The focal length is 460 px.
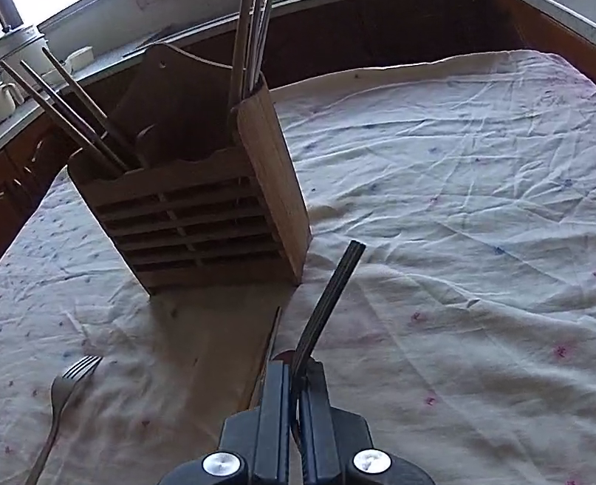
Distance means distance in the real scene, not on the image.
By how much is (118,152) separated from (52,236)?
0.278 m

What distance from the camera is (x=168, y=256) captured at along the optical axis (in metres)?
0.347

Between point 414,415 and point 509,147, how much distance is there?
0.921ft

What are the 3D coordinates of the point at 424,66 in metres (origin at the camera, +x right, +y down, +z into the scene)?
(0.165, -0.230, 0.548)

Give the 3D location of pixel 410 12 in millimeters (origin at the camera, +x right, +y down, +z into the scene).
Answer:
(316, -644, 1131)

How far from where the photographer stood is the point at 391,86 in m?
0.555

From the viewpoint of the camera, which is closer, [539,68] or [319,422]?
[319,422]

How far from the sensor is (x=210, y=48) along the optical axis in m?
1.278

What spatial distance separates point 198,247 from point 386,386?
0.561ft

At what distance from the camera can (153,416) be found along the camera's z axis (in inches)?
10.79

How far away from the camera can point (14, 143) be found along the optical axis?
1211 millimetres

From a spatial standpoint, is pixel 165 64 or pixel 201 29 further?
pixel 201 29

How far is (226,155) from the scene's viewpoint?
277mm

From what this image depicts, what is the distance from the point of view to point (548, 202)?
0.317 metres

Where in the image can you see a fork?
(330,296)

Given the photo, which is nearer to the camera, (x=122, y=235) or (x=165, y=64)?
(x=165, y=64)

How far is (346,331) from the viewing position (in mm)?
288

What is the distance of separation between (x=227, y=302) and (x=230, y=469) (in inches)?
10.64
